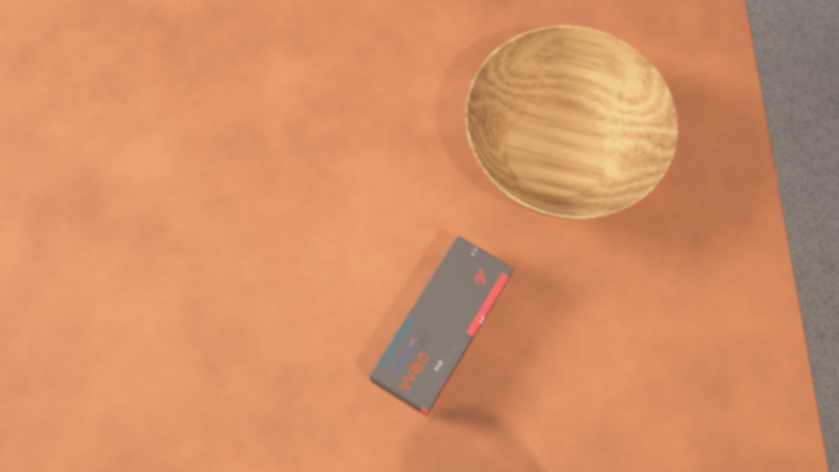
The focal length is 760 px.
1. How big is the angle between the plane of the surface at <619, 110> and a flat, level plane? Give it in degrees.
52
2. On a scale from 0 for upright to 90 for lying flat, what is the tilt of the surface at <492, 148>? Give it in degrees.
38
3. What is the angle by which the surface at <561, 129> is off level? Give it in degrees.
0
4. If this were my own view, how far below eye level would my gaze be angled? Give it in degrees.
72
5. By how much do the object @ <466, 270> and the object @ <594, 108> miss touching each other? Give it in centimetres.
3.6
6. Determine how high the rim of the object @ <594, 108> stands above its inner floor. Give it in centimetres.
5.1
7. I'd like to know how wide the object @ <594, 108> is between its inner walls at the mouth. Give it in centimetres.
13.4
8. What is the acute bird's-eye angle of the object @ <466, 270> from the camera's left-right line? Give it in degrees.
58
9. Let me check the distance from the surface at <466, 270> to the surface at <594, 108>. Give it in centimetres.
15.9
